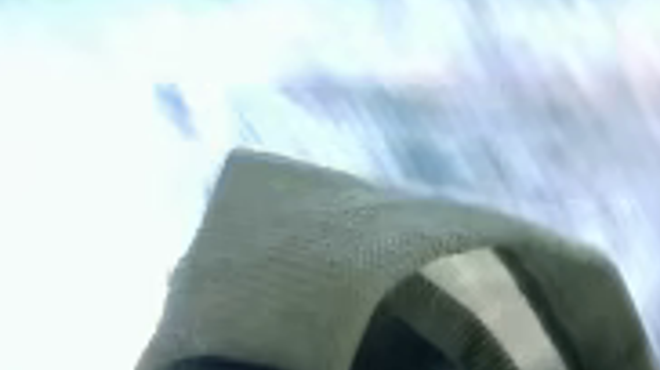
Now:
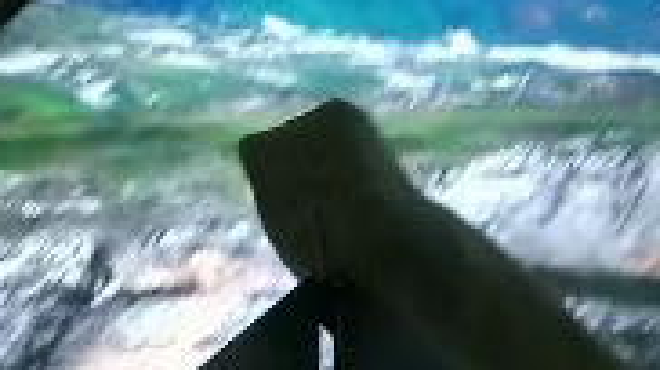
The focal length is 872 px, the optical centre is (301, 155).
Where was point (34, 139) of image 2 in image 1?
out of view
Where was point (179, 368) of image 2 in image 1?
out of view
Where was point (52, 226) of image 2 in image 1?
out of view
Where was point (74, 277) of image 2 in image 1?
out of view
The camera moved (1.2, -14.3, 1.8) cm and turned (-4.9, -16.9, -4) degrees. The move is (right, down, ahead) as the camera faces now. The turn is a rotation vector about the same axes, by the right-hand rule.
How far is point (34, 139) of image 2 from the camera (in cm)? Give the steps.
Match in image 1: out of view, so can't triangulate
Estimated depth ≈ 47.6 cm
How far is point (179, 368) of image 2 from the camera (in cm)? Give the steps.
Match in image 1: out of view, so can't triangulate
Estimated depth ≈ 43.1 cm
